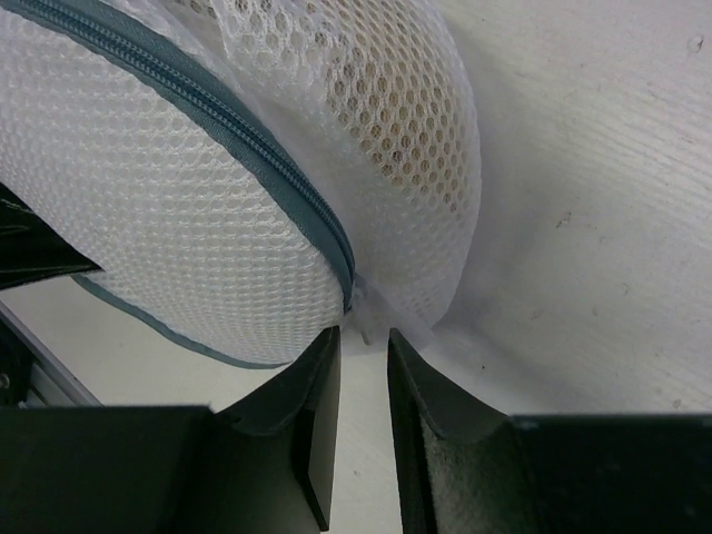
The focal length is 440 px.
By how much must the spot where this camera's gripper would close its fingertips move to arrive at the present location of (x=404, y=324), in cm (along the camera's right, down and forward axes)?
(1.6, 0.0, 1.1)

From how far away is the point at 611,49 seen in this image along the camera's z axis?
14.5 cm

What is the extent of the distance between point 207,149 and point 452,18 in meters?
0.116

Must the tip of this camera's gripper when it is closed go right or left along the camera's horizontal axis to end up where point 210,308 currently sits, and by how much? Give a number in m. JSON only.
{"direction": "left", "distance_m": 0.049}

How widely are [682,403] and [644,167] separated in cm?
8.4

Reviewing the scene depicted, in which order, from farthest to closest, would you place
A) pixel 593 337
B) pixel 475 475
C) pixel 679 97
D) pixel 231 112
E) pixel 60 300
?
pixel 60 300
pixel 593 337
pixel 679 97
pixel 231 112
pixel 475 475

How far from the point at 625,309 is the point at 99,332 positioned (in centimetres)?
32.9

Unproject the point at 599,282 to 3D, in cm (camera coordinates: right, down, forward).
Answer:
(8.5, 0.3, 15.8)

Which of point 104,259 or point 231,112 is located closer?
point 231,112

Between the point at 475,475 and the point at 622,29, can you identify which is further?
the point at 622,29

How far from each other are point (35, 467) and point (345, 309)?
0.114 meters

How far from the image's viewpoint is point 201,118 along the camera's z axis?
0.339 feet

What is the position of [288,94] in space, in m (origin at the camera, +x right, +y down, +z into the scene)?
(-0.019, -0.044, 0.108)

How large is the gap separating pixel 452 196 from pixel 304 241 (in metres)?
0.051

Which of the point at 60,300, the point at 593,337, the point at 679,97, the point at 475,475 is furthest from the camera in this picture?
the point at 60,300

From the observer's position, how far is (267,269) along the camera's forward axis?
0.125 m

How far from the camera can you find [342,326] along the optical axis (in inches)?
5.84

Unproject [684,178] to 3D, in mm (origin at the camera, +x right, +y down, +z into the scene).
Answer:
(105, -31, 141)

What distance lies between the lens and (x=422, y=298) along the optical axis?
156 mm

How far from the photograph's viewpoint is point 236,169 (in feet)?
0.357

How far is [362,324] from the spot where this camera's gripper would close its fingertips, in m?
0.004

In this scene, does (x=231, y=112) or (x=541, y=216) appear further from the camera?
(x=541, y=216)

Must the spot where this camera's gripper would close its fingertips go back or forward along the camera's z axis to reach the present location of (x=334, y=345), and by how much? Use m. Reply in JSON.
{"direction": "back", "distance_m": 0.022}

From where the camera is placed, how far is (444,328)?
0.620 ft

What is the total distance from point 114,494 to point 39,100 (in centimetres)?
11.4

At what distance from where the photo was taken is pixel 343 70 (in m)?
0.111

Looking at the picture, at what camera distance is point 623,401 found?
16.1 cm
